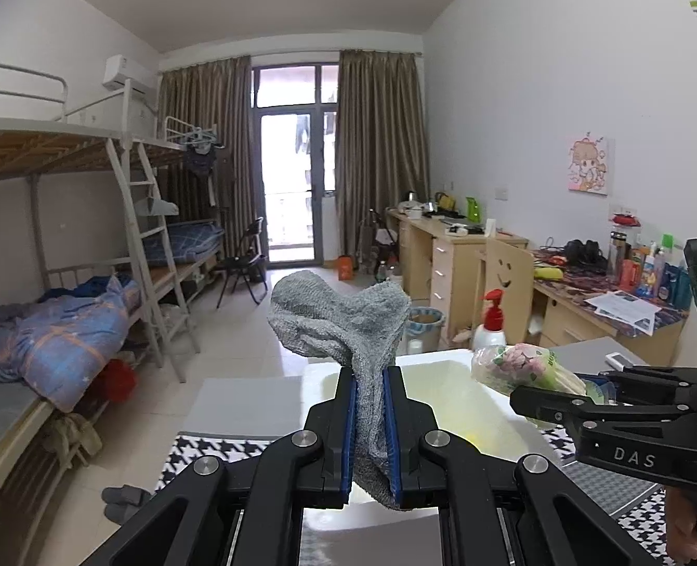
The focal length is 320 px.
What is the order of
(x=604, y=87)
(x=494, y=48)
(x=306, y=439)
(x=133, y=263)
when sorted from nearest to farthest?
1. (x=306, y=439)
2. (x=604, y=87)
3. (x=133, y=263)
4. (x=494, y=48)

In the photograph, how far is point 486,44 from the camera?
76.32 inches

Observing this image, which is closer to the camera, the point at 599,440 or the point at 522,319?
the point at 599,440

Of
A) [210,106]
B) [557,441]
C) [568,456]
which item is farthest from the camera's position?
[210,106]

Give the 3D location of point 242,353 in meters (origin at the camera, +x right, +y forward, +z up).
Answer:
(-0.723, 2.066, -0.473)

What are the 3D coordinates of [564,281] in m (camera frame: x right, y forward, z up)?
(0.833, 1.036, 0.014)

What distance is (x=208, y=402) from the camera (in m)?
0.481

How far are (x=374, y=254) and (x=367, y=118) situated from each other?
5.374ft

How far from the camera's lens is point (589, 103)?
1.110m

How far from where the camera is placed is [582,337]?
0.808 meters

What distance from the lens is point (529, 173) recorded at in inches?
70.41

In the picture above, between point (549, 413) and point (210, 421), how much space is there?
463mm

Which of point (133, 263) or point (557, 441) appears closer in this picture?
point (557, 441)

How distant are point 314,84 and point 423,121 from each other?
4.717 ft

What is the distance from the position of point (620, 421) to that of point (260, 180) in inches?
156.89

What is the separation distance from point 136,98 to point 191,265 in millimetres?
2227

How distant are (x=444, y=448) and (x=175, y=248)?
332.0 centimetres

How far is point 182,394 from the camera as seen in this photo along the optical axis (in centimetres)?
159.7

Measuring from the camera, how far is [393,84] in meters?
3.364

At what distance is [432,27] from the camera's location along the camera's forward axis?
2.853m

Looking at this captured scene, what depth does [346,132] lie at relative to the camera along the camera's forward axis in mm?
3496

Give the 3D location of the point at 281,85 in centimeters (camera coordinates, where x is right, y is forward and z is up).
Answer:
(-87.3, 343.2, 248.6)

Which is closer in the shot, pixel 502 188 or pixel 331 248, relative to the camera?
pixel 502 188
